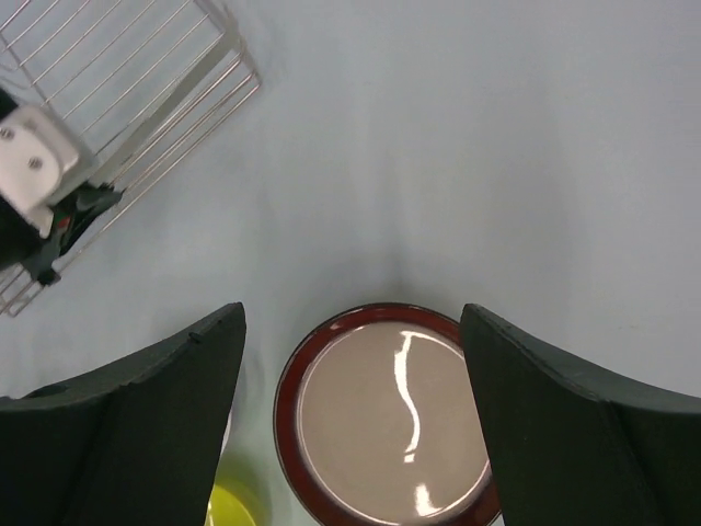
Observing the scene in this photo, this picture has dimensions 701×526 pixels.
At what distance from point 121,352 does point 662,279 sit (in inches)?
20.10

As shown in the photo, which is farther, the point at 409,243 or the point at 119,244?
the point at 119,244

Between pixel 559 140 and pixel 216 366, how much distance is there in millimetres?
356

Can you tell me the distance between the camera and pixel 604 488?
6.5 centimetres

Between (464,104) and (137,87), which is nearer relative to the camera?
(464,104)

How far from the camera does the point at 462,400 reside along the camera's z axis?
0.35 meters

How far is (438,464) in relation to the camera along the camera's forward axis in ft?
1.16

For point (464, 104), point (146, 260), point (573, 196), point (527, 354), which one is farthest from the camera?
point (146, 260)

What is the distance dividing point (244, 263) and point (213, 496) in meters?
0.21

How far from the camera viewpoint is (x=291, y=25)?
43.7 cm

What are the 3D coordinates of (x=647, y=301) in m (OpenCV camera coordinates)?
(0.239, 0.035, 0.339)

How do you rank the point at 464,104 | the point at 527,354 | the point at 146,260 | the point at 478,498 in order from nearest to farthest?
1. the point at 527,354
2. the point at 478,498
3. the point at 464,104
4. the point at 146,260

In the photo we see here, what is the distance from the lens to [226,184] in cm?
43.3

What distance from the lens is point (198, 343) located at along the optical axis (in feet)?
0.35

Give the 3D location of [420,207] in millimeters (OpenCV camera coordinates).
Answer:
(62, -47, 387)

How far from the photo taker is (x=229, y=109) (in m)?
0.44

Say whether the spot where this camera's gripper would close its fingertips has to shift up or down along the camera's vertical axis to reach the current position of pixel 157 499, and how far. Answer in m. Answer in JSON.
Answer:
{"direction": "down", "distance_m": 0.032}

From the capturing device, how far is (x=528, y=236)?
36.4cm

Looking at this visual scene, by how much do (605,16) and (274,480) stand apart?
1.689ft

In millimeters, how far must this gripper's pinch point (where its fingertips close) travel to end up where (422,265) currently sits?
241

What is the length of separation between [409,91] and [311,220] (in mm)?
152

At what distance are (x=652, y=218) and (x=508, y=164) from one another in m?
0.12

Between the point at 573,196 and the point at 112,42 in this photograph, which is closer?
the point at 573,196

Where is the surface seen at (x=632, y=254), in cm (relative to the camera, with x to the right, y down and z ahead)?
(23.1, -0.3, 34.6)

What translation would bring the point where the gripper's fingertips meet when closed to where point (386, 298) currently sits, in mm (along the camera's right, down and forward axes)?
(32, 19, 237)

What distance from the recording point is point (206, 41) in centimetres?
45.6

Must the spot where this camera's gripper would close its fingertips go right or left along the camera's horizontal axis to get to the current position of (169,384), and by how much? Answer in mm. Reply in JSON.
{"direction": "left", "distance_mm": 38}
